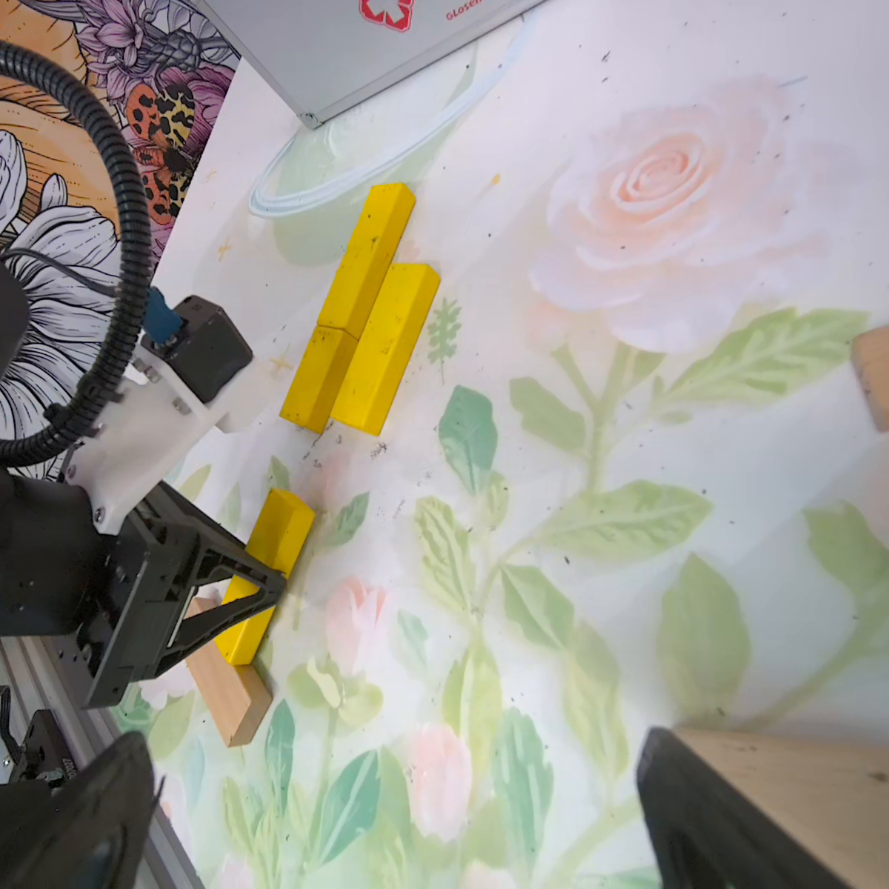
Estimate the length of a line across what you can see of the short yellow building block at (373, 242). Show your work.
Physical size ≈ 9.2 cm
Edge pixels: (338, 329), (397, 184)
Apparent size = √((397 − 338)² + (329 − 184)²) = 157 px
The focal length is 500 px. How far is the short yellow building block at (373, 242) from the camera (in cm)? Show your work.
Depth = focal length × physical size ÷ apparent size = 500 × 9.2 ÷ 157 = 29.3 cm
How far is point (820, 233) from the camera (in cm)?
17.1
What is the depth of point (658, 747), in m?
0.09
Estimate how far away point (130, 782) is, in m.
0.09
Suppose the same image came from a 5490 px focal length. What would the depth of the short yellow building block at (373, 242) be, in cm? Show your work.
Depth = focal length × physical size ÷ apparent size = 5490 × 9.2 ÷ 157 = 321.7 cm
